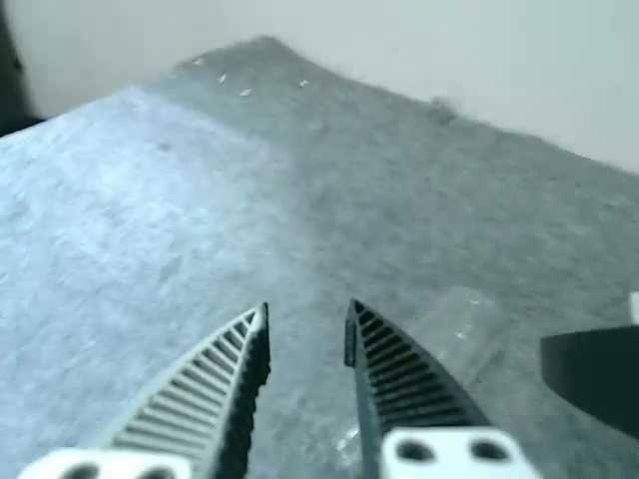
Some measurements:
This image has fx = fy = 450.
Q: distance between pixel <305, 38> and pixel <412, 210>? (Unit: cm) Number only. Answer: 29.1
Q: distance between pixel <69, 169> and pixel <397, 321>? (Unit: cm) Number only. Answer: 29.1
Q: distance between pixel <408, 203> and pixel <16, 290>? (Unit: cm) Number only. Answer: 27.9
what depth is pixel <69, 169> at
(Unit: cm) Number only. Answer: 37.1
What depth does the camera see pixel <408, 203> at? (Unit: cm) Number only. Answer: 36.0
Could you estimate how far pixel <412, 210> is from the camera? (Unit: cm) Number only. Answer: 35.4
